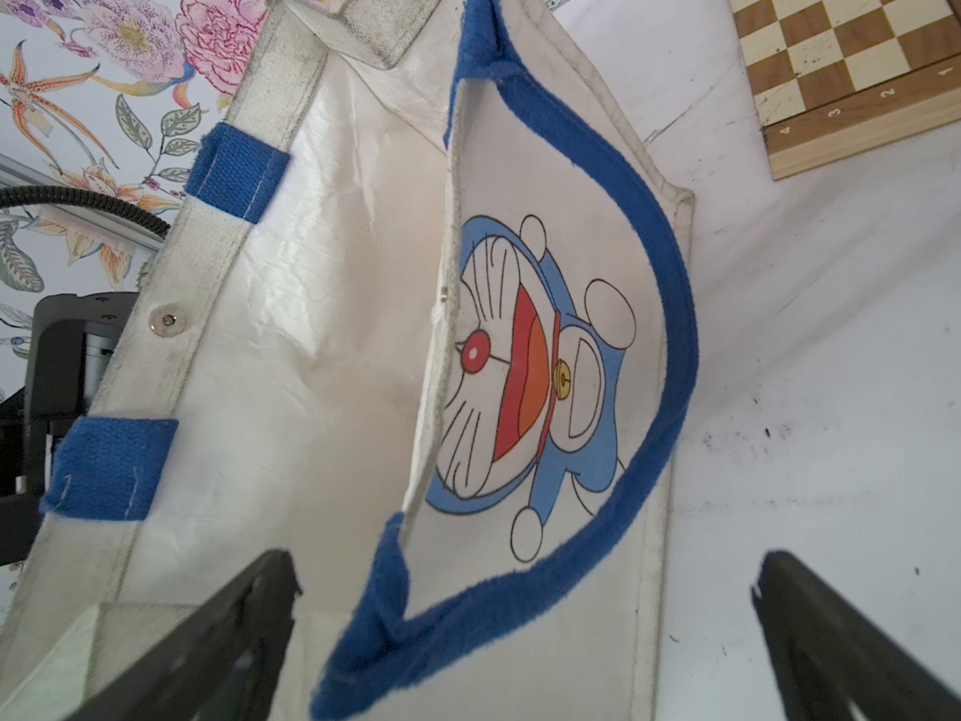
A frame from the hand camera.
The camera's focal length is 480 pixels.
Would you say the white cloth pouch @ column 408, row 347 is less than 10 cm from the gripper's fingertips? Nope
The chessboard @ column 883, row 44, left or right of the fingertips, and how much (cm)? No need to be exact. Right 21 cm
What's the remaining forward stroke to the chessboard (cm)? No need to be exact. 25 cm
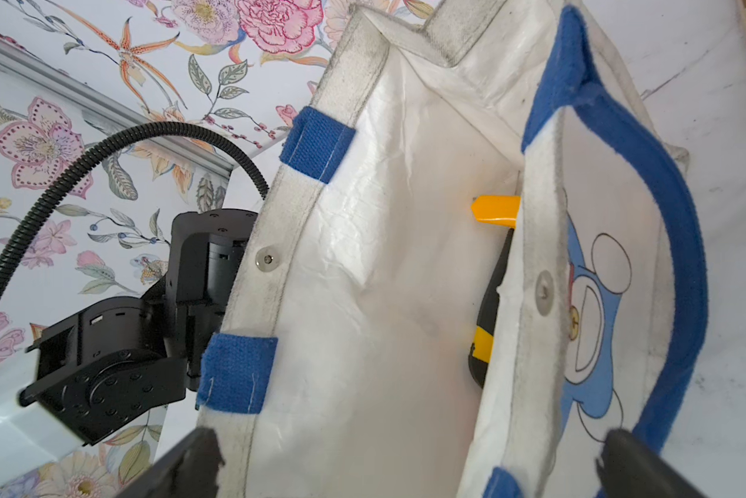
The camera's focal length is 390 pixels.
Would you say the white cloth pouch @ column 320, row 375 is less than 9.7 cm from the gripper's fingertips? Nope
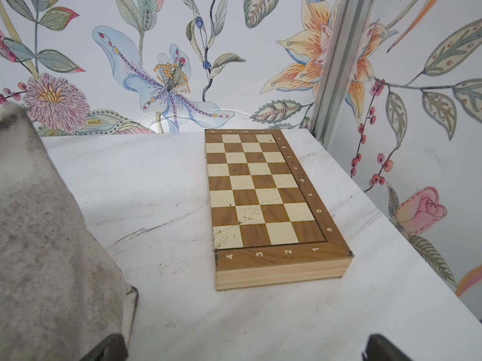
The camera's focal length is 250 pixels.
Would you say the chessboard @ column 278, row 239 is less than 30 cm from the gripper's fingertips? Yep
